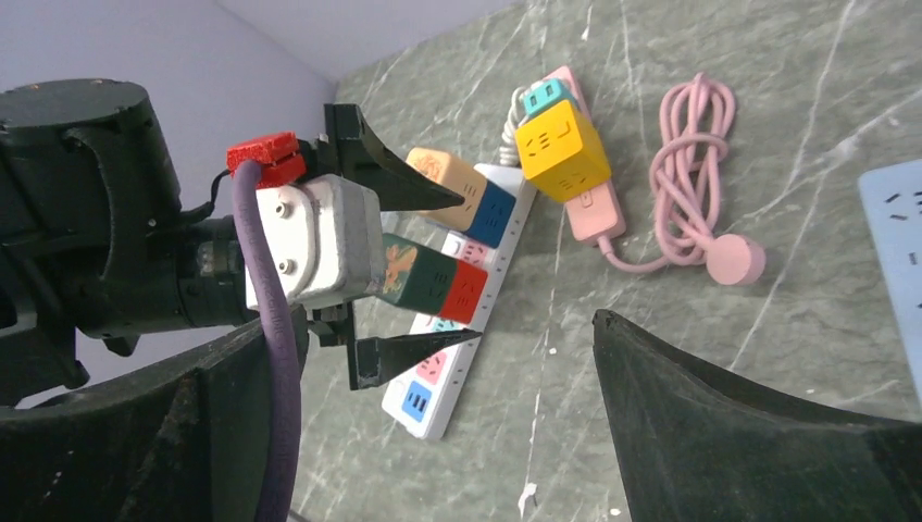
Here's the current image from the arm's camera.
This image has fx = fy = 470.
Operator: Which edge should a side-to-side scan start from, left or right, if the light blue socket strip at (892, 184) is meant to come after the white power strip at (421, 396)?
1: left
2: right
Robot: 1
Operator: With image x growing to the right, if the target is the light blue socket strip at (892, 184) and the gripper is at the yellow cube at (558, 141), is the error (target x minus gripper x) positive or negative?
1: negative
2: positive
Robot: 2
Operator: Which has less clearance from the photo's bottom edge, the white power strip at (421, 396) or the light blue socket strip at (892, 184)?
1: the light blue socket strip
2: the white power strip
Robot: 2
